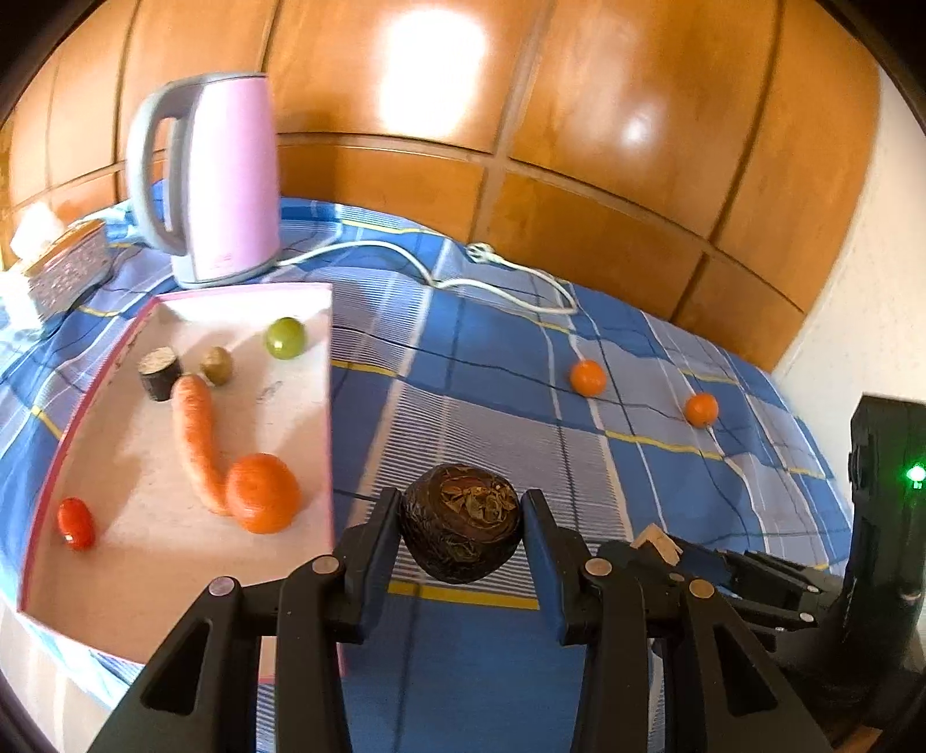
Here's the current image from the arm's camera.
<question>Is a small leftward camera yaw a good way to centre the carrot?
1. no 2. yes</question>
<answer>2</answer>
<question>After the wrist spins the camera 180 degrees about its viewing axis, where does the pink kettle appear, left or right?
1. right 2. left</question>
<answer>1</answer>
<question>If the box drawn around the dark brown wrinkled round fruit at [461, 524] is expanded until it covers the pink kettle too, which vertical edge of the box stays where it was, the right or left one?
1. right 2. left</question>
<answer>1</answer>
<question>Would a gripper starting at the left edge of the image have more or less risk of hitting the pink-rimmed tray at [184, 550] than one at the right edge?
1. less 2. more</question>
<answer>2</answer>
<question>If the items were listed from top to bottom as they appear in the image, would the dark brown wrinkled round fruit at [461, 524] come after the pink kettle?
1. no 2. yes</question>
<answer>2</answer>
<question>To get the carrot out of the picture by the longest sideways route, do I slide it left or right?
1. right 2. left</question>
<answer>1</answer>
